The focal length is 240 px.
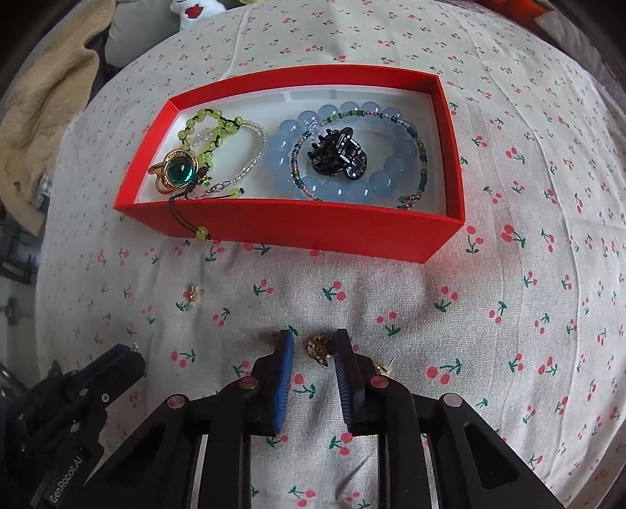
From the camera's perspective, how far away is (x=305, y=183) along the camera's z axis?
0.10 metres

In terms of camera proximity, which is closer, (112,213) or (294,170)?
(294,170)

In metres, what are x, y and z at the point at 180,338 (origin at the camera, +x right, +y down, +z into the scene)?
(-0.086, 0.040, 0.134)

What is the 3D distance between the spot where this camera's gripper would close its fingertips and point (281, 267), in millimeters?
45

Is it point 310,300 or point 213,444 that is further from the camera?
point 310,300

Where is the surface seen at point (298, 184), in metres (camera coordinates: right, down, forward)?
(-0.006, -0.037, 0.092)

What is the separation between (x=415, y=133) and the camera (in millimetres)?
88

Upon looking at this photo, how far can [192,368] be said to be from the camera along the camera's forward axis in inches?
5.05

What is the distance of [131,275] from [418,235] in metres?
0.19

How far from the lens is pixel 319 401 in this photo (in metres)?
0.11

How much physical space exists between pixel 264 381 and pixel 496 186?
0.17 m

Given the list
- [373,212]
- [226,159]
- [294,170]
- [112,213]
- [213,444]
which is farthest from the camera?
[112,213]

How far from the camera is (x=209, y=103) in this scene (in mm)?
122

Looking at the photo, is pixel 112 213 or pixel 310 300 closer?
pixel 310 300

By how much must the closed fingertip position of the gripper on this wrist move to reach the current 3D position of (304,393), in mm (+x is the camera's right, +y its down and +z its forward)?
(-6, 25, -15)

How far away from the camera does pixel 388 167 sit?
0.09 m

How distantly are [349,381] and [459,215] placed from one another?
6.9 cm

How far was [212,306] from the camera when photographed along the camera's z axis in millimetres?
135

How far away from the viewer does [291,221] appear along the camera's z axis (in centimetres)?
9.5

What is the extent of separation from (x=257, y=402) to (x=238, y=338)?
0.06 m

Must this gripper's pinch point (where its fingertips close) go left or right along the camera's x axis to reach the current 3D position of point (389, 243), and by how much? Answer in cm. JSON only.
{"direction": "right", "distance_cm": 3.1}

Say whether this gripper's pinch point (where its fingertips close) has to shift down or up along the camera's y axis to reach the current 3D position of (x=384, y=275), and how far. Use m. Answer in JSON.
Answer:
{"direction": "up", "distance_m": 0.037}

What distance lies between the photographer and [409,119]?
94 millimetres

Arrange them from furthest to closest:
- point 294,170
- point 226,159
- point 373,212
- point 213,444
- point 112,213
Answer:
point 112,213 > point 226,159 > point 294,170 > point 373,212 > point 213,444

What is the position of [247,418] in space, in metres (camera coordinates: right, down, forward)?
(-0.020, 0.044, 0.062)
